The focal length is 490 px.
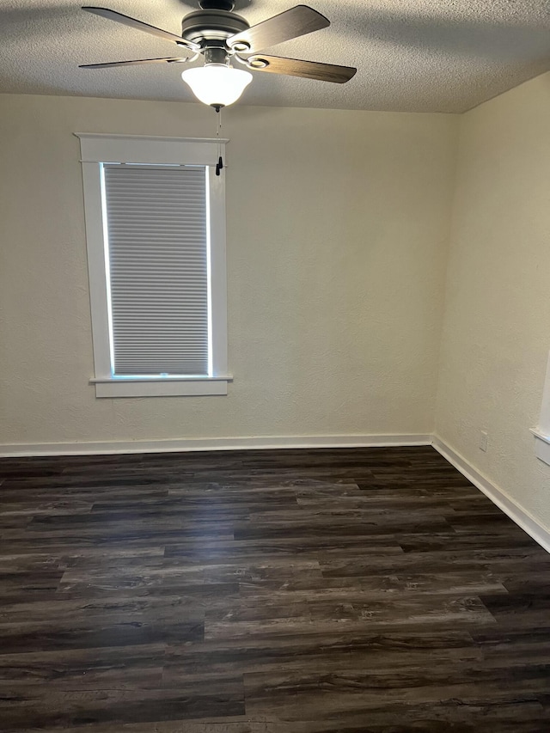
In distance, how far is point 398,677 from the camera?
185 cm

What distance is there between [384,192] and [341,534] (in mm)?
2375

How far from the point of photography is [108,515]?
2.91 meters

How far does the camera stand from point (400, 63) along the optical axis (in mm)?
2477

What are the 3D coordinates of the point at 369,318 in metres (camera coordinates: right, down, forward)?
(0.72, -0.37, 3.76)

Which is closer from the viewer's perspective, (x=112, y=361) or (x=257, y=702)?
(x=257, y=702)

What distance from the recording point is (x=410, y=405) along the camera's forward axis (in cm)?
396

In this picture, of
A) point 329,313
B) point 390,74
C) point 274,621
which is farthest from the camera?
point 329,313

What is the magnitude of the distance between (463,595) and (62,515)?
87.5 inches

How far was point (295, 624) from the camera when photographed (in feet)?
6.88

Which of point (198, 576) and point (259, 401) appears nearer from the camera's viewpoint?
point (198, 576)

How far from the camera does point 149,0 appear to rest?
1.90 meters

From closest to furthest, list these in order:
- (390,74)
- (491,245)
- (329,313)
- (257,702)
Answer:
(257,702)
(390,74)
(491,245)
(329,313)

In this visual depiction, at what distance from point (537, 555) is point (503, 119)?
2.54 metres

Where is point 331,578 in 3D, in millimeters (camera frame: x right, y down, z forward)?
(272, 1026, 2381)

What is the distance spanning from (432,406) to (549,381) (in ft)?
4.52

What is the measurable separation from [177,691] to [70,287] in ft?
8.65

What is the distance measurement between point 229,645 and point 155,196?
276 cm

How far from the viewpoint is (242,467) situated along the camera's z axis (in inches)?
140

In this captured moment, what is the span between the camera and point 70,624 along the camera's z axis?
2.08m

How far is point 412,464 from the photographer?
145 inches

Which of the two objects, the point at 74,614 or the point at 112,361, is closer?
the point at 74,614

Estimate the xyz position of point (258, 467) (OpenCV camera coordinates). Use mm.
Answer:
(-121, 728, 3564)
